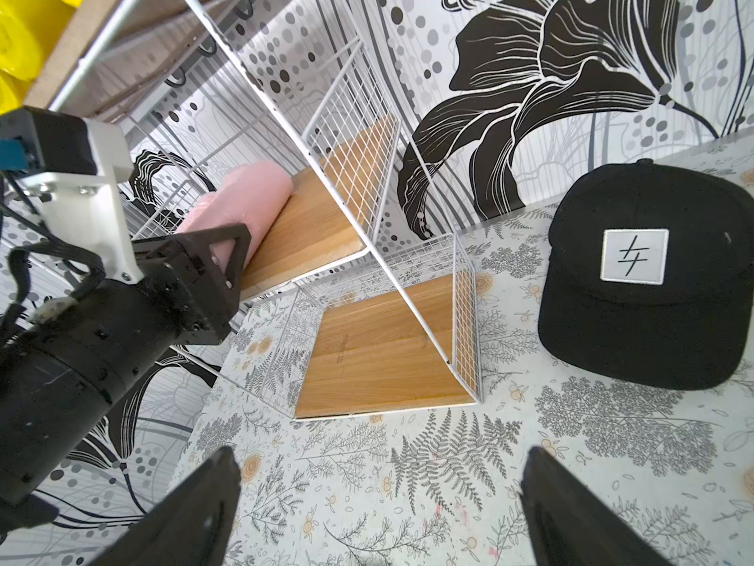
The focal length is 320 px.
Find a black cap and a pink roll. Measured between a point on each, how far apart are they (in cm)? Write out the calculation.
Black cap: at (662, 238), depth ≈ 29.4 cm
Pink roll: at (254, 193), depth ≈ 32.1 cm
Offset across the image ≈ 39.3 cm
Depth offset = 32.1 - 29.4 = 2.7 cm
Straight-line distance = √(offset across the image² + depth offset²) = √(39.3² + 2.7²) = 39.4 cm
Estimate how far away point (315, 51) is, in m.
0.43
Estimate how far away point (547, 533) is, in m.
0.08
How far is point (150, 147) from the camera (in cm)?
56.7
